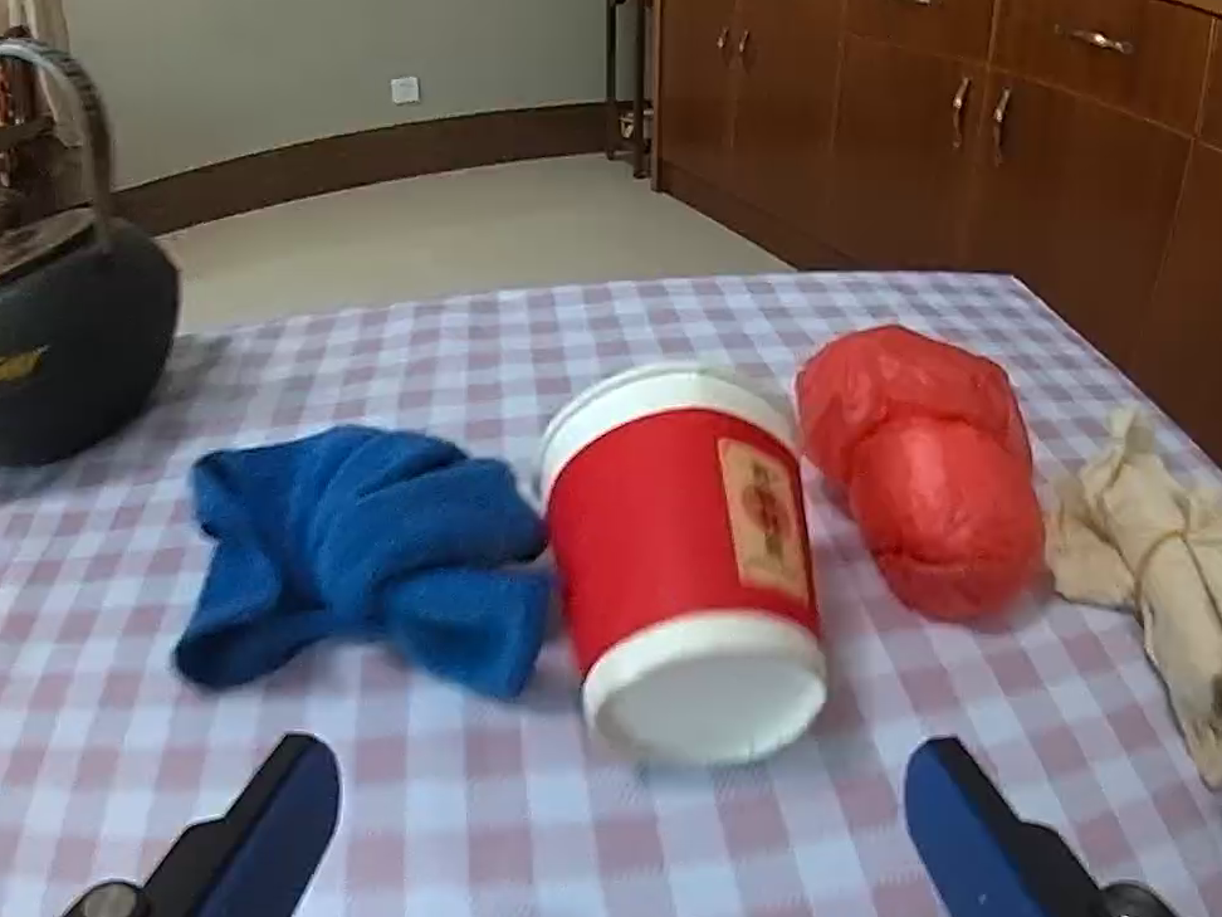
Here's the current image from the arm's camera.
Starting from the middle of the photo, should the arm slide left or right to touch the blue cloth at [361, 546]? Answer in JSON. -> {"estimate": "left"}
If x were measured rightward from the left edge, which of the blue cloth at [361, 546] and the image centre would have the higher x, the centre or the object? Answer in JSON. -> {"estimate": "the centre"}
